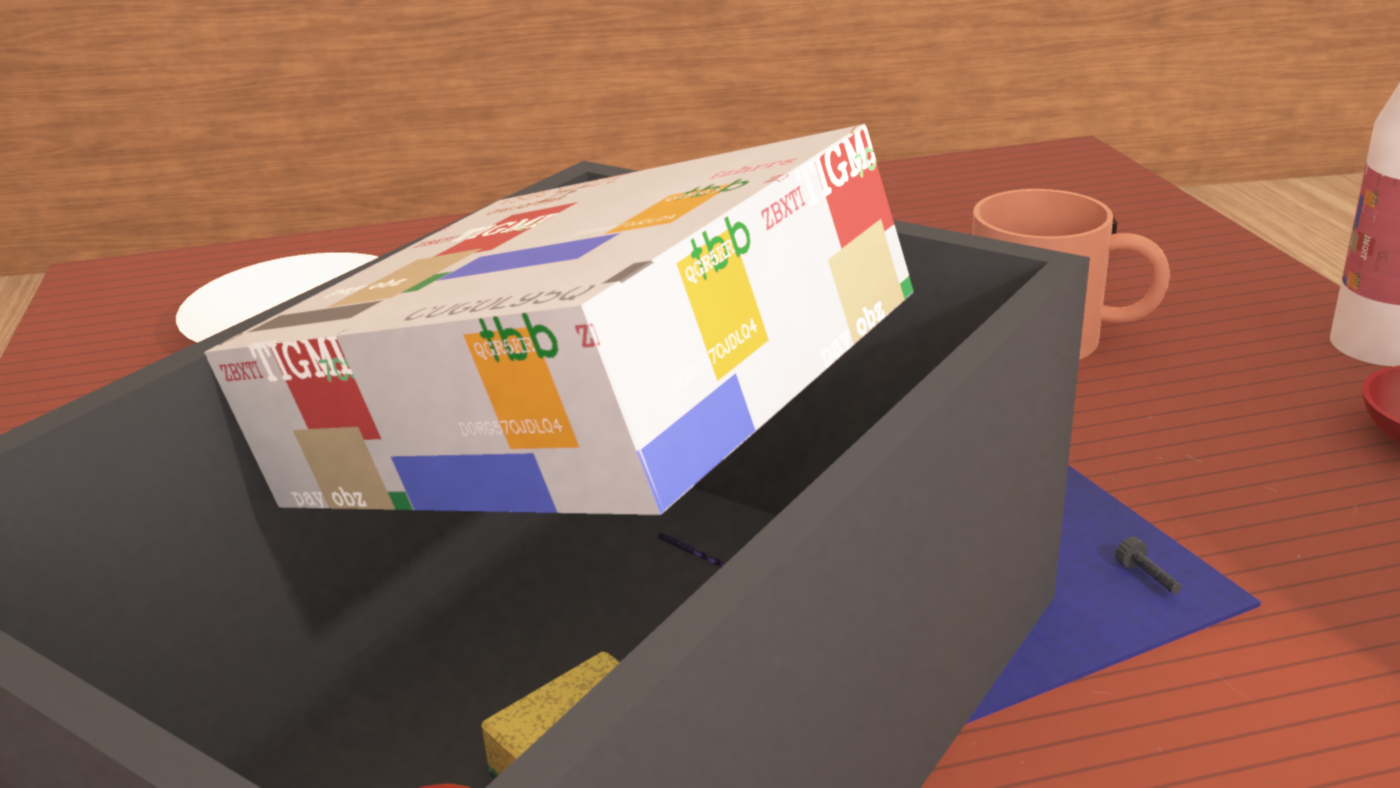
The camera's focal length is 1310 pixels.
<question>Of point x=1010, y=239 and the bolt seen at x=1137, y=556, which has the smaller depth?</question>
<answer>the bolt seen at x=1137, y=556</answer>
<question>What's the depth to the box seen at x=574, y=338?</question>
<answer>14.3 inches</answer>
<question>How much distance separates the camera from point x=317, y=347?</question>
<answer>17.2 inches</answer>
<question>Can you estimate how far the box seen at x=574, y=338 is from point x=1010, y=239?</question>
<answer>18.6 inches</answer>
<question>What's the camera's distance to point x=457, y=33?</question>
<answer>111.6 inches</answer>
<question>distance from camera to point x=203, y=497?</question>
<answer>19.5 inches</answer>
<question>The bolt seen at x=1137, y=556 and point x=203, y=497: distance?</question>
<answer>16.2 inches</answer>
